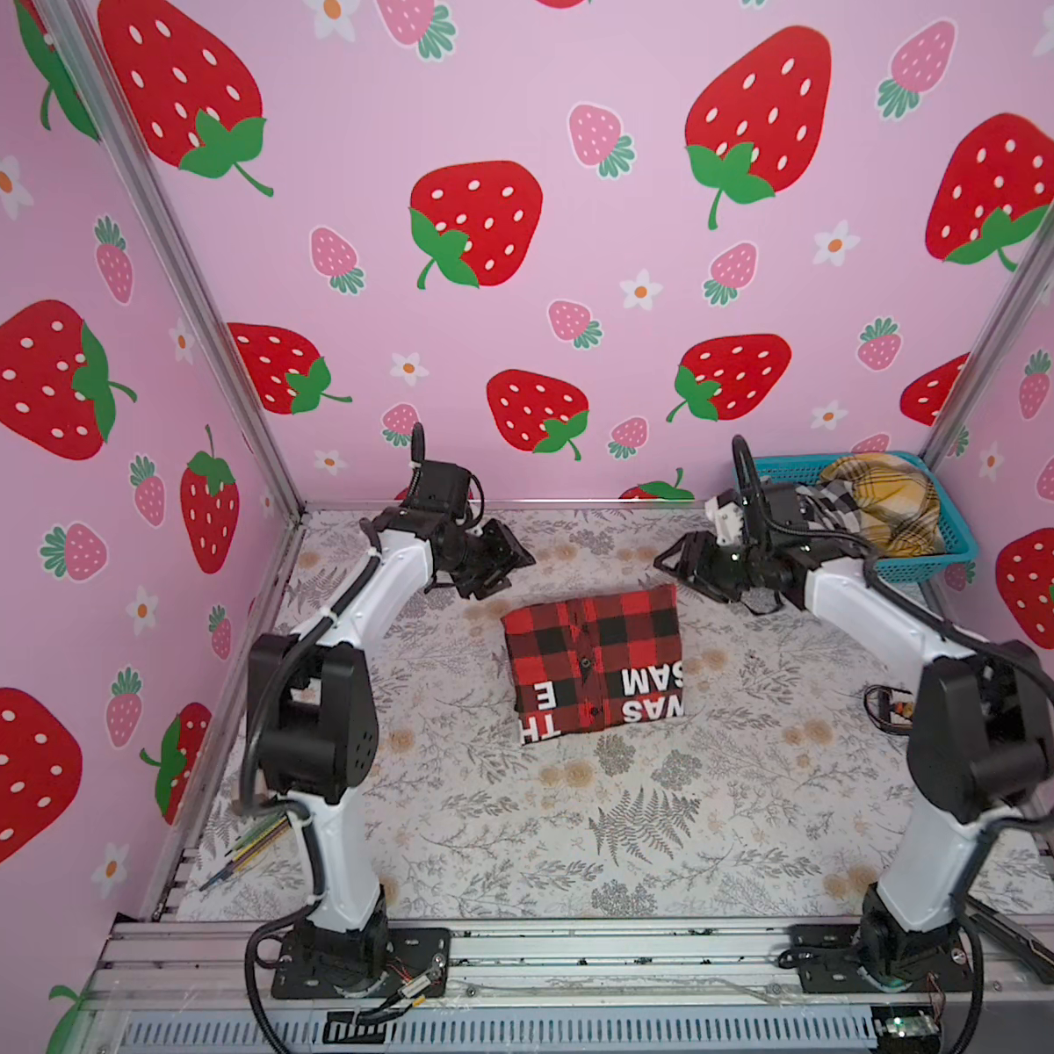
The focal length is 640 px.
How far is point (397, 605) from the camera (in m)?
0.63
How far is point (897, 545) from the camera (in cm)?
106.2
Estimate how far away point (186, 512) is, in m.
0.93
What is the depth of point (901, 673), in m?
0.56
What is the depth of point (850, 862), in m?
0.83
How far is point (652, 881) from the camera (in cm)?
81.7
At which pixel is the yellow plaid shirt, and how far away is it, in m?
(895, 500), 1.096 m
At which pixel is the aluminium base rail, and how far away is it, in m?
(185, 967), 0.766 m
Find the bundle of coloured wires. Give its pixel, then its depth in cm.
(253, 850), 82.8 cm
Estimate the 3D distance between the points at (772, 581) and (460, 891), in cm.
54.4
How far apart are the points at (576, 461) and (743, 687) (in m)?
0.50
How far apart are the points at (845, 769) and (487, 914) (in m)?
0.52
